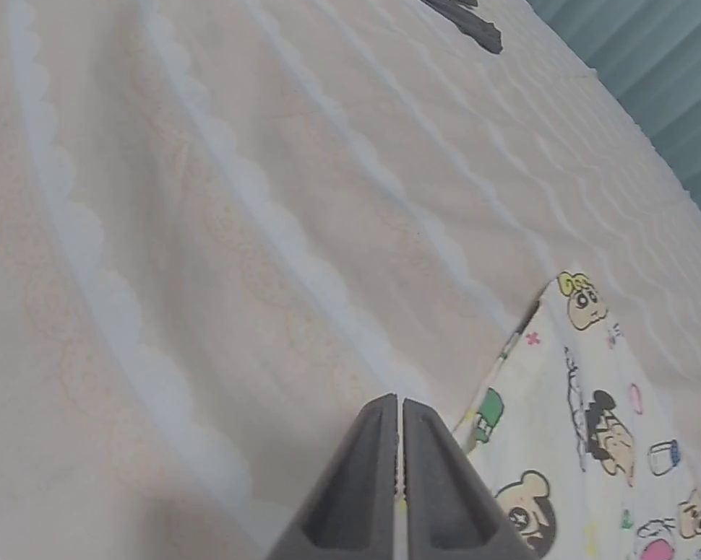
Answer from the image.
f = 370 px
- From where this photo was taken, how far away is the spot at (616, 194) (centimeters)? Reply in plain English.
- From the lens, the spot at (616, 194) is about 38.5 centimeters away.
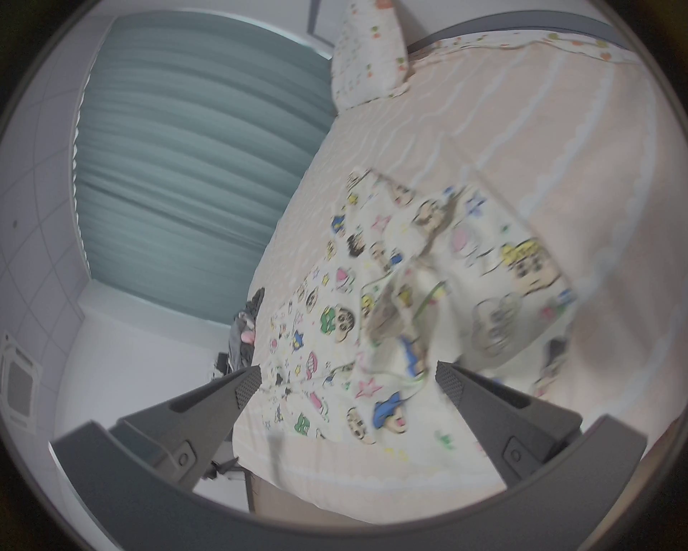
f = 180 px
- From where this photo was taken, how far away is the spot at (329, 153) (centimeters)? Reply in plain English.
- From the lens, the spot at (329, 153) is about 72.0 centimeters away.
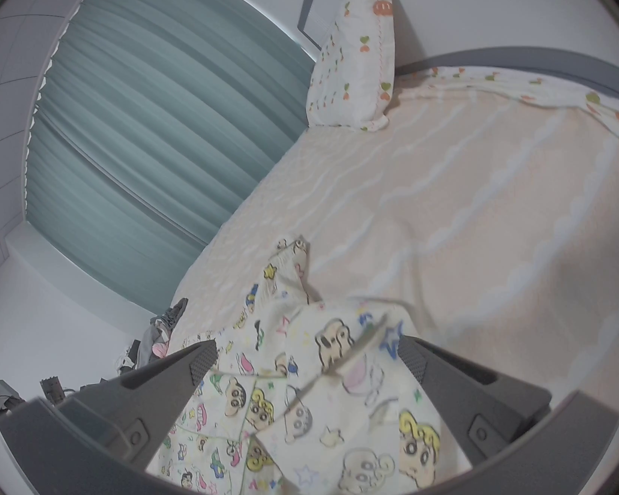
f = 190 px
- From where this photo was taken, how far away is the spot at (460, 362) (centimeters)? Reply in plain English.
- From the lens, the spot at (460, 362) is about 5.2 centimeters away.
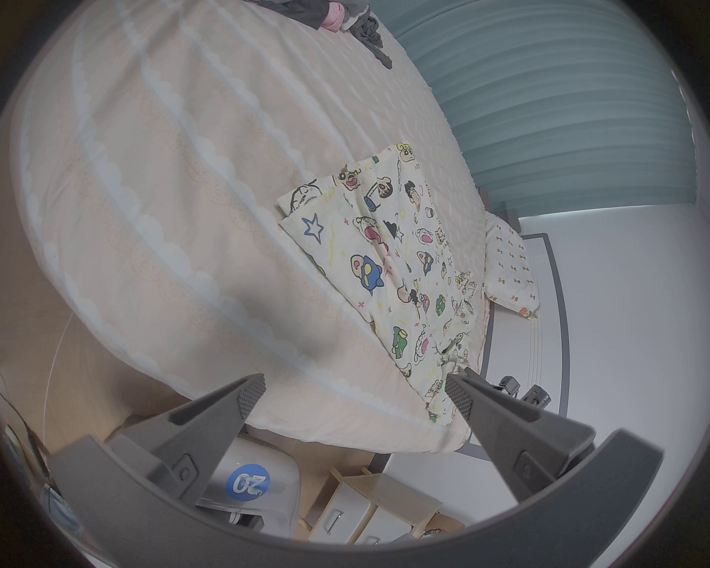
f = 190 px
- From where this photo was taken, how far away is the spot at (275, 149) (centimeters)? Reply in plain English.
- From the lens, the spot at (275, 149) is about 15.9 centimeters away.
